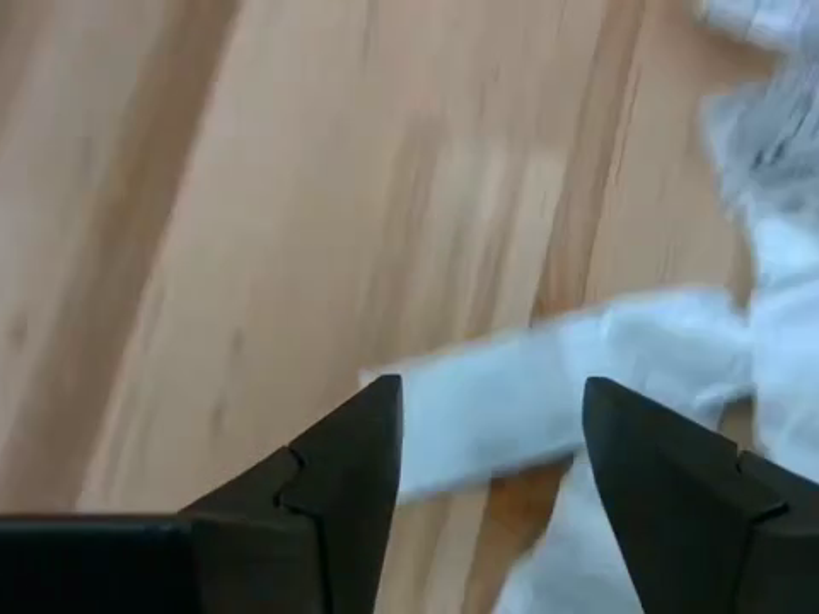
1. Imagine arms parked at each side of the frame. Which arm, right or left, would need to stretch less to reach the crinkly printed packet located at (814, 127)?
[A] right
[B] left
[A] right
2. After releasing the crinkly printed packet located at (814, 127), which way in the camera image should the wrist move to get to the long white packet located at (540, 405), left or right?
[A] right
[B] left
[B] left
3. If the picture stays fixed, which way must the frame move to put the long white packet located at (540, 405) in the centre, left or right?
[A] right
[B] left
[A] right
